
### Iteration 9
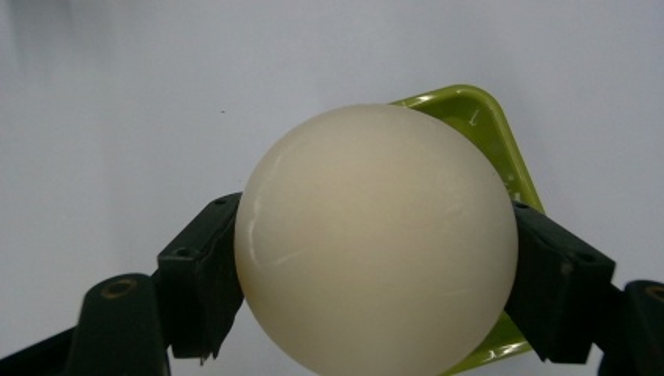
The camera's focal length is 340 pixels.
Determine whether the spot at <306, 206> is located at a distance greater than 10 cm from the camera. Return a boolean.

false

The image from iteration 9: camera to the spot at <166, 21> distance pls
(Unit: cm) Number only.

22.5


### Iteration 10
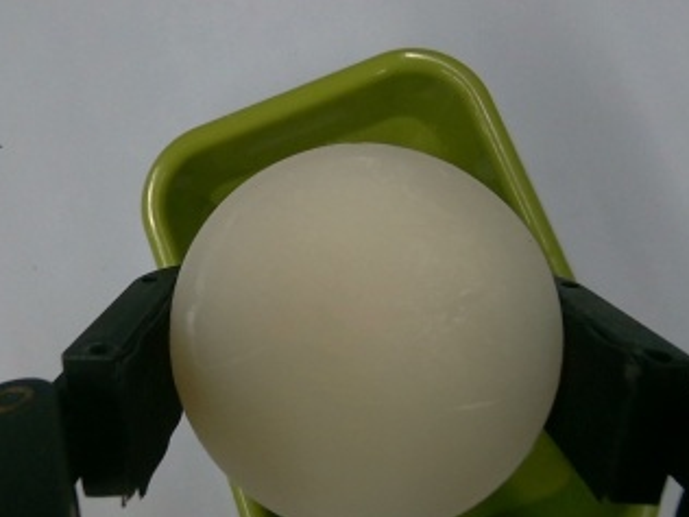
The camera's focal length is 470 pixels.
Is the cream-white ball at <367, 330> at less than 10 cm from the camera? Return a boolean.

true


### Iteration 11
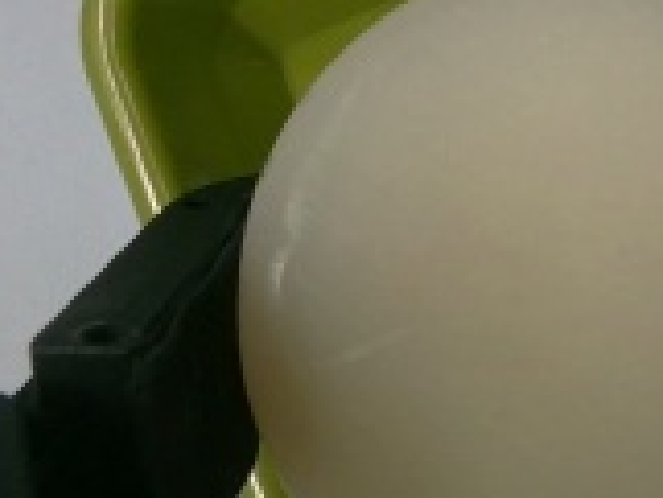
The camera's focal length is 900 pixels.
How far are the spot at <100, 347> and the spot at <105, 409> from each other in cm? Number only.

0.5


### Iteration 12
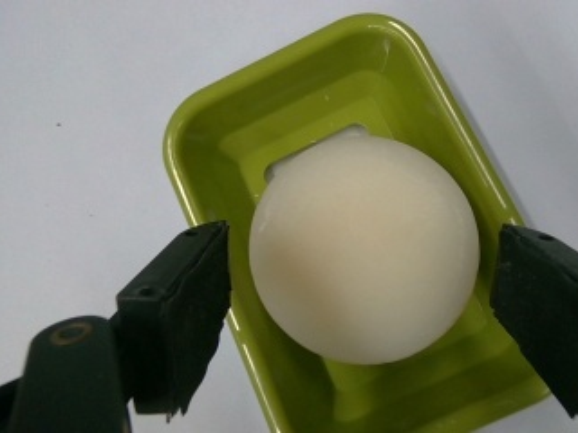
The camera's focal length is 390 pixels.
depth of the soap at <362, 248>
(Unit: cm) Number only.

10.2

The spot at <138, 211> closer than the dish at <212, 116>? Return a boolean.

false

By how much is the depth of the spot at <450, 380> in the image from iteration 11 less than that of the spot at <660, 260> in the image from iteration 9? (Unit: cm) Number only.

10.8

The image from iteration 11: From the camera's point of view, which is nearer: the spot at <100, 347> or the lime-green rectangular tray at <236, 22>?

spot at <100, 347>

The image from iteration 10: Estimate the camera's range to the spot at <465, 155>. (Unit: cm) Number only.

12.5

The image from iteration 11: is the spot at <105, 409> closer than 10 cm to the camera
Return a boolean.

true

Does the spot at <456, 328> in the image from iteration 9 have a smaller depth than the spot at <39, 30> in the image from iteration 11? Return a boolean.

true

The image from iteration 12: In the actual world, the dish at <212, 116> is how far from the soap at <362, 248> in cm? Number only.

6.9

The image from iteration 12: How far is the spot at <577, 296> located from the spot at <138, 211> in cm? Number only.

15.5

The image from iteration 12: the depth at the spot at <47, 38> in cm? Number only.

19.0

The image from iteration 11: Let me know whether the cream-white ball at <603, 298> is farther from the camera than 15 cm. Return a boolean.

false

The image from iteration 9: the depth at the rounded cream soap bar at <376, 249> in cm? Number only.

7.2

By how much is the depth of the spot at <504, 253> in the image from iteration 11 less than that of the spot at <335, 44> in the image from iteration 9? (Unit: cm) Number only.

14.4

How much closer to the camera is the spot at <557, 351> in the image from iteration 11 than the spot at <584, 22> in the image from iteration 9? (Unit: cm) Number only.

13.9

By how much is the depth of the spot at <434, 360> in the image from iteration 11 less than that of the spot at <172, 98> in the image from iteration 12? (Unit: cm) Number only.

9.8

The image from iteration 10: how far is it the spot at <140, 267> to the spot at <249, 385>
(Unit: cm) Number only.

9.2

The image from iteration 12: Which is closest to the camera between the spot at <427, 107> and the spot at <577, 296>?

spot at <577, 296>

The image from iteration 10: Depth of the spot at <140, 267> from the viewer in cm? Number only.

14.8

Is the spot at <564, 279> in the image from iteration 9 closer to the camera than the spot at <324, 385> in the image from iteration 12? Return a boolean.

true

